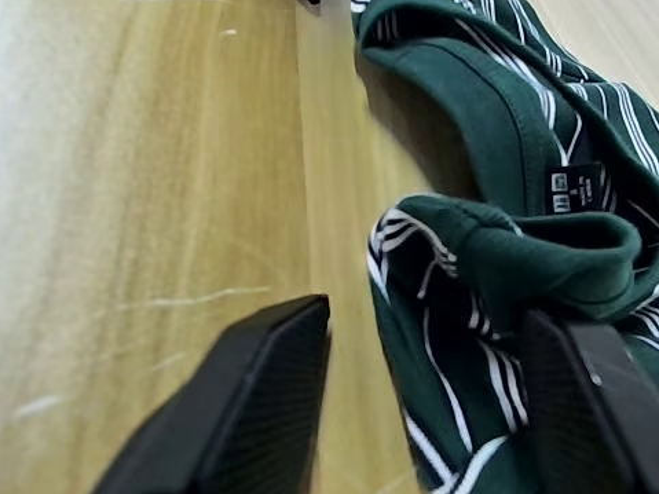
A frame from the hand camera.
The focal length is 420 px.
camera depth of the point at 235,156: 12.7 centimeters
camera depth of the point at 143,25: 13.9 centimeters
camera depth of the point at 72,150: 10.6 centimeters
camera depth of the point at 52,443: 7.2 centimeters
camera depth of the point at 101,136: 11.1 centimeters
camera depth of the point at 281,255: 11.5 centimeters
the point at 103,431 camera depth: 7.7 centimeters
